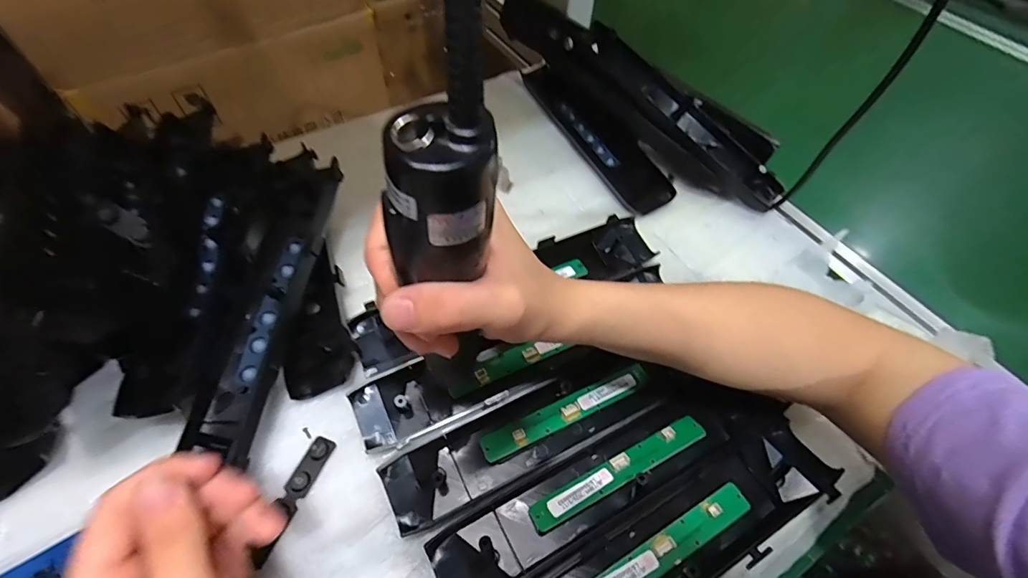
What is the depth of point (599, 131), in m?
0.50
